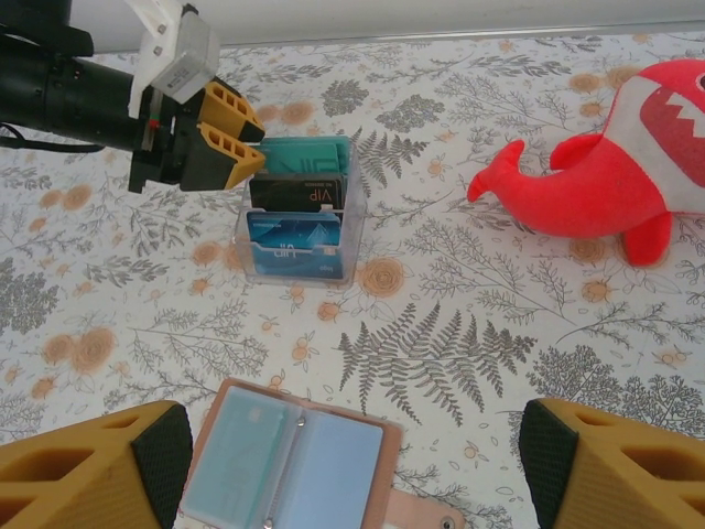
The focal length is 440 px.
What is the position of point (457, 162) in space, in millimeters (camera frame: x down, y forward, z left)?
(-102, 437, -105)

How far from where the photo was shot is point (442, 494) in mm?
301

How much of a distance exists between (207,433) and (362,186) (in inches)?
10.10

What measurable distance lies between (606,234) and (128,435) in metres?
0.36

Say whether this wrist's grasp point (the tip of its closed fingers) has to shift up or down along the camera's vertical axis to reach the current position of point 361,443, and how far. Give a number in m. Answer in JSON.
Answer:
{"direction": "down", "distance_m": 0.100}

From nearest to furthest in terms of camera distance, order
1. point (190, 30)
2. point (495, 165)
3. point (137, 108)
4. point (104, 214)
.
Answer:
point (190, 30)
point (137, 108)
point (495, 165)
point (104, 214)

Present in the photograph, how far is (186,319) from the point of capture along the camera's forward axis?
1.367ft

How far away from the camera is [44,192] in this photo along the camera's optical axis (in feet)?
1.82

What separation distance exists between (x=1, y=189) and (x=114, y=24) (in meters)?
0.34

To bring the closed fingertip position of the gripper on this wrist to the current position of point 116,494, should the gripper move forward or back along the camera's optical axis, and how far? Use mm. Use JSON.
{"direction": "back", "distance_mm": 27}

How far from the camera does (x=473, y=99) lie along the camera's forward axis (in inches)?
18.67

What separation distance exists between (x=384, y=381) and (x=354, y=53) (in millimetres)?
421

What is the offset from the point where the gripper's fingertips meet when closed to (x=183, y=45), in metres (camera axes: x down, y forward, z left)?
(-0.166, 0.168, 0.104)

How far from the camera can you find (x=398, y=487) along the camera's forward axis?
0.31 meters

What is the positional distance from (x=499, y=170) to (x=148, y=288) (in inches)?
14.17

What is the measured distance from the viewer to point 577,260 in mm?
362

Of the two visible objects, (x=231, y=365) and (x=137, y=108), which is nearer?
(x=137, y=108)

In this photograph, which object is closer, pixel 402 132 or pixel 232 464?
pixel 232 464

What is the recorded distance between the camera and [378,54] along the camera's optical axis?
544 millimetres

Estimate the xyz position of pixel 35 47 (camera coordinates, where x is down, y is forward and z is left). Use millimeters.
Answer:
(-142, 284, 210)

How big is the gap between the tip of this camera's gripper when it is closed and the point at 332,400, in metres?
0.27

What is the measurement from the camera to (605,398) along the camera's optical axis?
1.011 feet

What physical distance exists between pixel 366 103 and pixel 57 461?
0.49 m

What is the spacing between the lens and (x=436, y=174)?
0.43 meters

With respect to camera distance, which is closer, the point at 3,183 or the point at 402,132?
the point at 402,132

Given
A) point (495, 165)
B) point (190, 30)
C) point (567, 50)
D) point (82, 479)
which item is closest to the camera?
point (82, 479)

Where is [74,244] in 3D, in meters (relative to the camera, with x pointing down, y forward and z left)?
(-0.023, 0.499, 0.324)
